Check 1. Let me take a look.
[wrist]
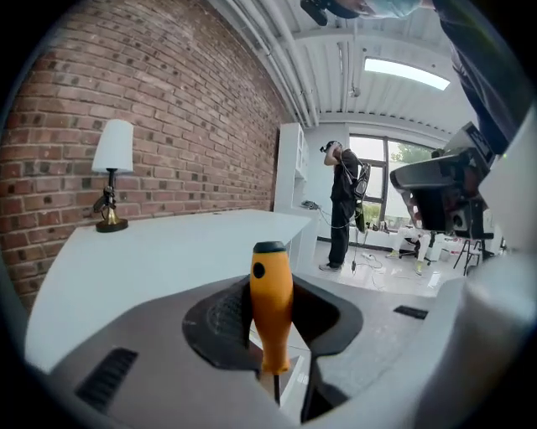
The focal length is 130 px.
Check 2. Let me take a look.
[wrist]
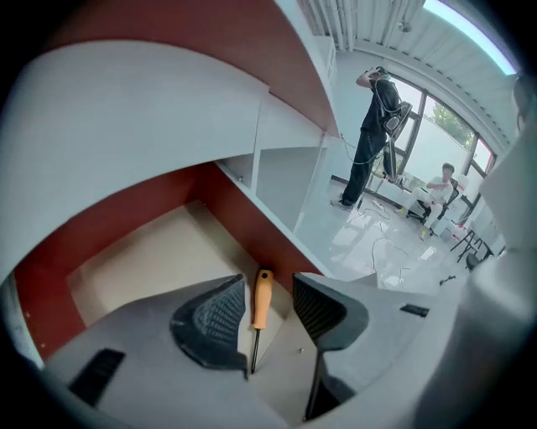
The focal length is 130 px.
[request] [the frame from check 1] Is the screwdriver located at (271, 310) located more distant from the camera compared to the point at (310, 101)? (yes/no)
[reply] No
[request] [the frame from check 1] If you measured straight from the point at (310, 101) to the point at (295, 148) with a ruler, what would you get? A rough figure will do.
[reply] About 4 ft
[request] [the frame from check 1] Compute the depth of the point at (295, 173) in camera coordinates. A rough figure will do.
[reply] About 6 ft
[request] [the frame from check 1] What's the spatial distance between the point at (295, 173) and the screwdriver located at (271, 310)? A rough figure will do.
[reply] About 6 ft
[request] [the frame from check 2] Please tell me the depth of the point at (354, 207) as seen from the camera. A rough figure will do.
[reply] About 5 ft
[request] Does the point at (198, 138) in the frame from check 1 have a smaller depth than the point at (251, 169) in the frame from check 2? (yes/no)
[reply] No
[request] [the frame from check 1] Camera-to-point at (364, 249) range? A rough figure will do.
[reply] About 7 ft
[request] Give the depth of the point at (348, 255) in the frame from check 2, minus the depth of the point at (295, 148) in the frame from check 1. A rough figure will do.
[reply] -2 ft
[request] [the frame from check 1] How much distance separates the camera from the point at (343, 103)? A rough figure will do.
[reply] About 6 ft
